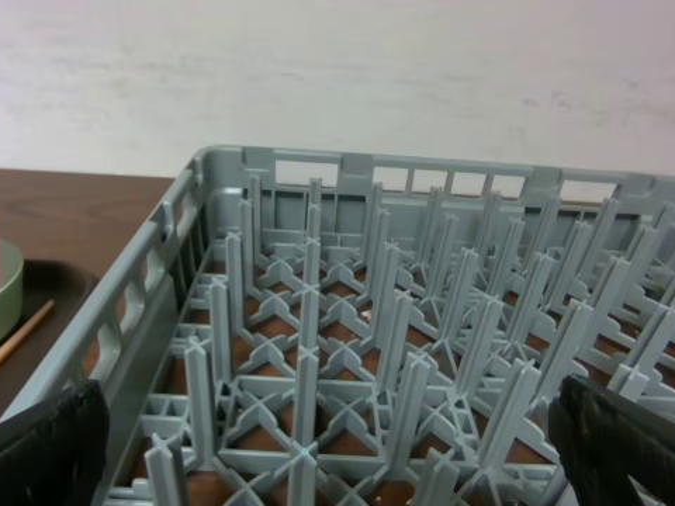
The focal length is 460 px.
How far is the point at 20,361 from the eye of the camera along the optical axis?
30.4 centimetres

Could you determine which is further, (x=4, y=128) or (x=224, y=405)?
(x=4, y=128)

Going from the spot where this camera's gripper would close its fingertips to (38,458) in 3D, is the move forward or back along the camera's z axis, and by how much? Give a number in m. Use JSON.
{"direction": "back", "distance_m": 0.022}

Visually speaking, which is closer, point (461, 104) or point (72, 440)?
point (72, 440)

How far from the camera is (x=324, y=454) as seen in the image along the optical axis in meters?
0.25

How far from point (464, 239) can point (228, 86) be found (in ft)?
1.10

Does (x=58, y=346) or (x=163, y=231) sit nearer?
(x=58, y=346)

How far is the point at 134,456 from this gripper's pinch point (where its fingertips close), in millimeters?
202

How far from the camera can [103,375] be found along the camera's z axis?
22.2cm

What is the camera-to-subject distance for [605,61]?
54.8 centimetres

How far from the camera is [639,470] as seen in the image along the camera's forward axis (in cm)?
6.8

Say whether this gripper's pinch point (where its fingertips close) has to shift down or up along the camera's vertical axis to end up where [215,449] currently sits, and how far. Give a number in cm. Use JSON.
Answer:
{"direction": "down", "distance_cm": 7.2}

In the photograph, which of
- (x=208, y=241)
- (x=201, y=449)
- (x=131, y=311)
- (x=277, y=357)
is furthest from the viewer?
(x=208, y=241)

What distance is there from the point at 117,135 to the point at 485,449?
55.6cm

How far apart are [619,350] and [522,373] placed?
7.89 inches

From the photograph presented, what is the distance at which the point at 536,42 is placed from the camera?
0.54 meters

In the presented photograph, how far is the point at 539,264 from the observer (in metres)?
0.33

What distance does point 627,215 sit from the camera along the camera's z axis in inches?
18.44

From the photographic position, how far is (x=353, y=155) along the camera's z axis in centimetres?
43.3

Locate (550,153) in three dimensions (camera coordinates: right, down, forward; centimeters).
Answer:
(27.8, -13.0, 60.3)

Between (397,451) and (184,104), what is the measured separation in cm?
48.7

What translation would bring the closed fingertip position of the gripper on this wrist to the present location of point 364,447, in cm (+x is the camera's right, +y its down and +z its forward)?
(1.9, 8.1, 17.6)

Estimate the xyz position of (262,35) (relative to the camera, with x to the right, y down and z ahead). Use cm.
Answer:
(-8.9, -25.5, 53.0)

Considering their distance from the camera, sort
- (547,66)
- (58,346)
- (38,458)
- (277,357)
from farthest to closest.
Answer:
(547,66)
(277,357)
(58,346)
(38,458)

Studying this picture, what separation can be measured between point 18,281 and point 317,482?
256mm

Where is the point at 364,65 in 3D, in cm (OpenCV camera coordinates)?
(3.2, -22.6, 54.7)

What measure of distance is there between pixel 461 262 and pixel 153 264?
0.21 metres
